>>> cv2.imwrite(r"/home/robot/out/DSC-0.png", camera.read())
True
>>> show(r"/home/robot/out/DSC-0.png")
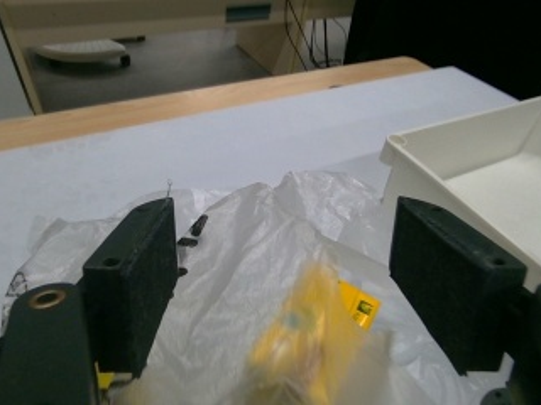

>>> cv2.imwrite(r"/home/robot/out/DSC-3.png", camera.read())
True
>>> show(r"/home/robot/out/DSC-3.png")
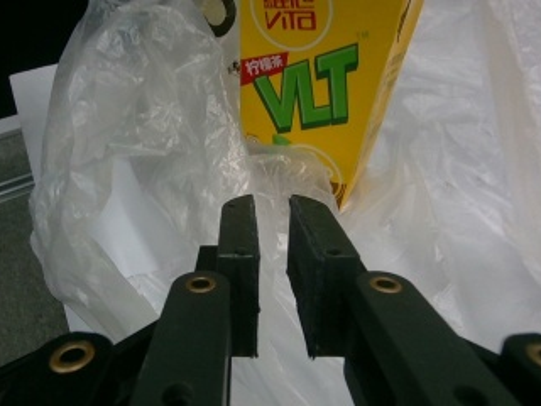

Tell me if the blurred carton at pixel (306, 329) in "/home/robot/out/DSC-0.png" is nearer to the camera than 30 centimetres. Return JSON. {"answer": true}
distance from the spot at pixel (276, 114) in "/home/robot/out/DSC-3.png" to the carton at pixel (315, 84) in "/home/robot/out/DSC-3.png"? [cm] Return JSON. {"answer_cm": 2.7}
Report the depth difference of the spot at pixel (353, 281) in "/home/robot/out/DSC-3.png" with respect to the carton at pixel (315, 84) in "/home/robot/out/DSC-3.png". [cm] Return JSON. {"answer_cm": -8.2}
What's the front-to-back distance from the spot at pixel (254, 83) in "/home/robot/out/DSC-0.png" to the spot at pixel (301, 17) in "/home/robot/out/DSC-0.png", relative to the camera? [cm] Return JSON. {"answer_cm": 103.4}
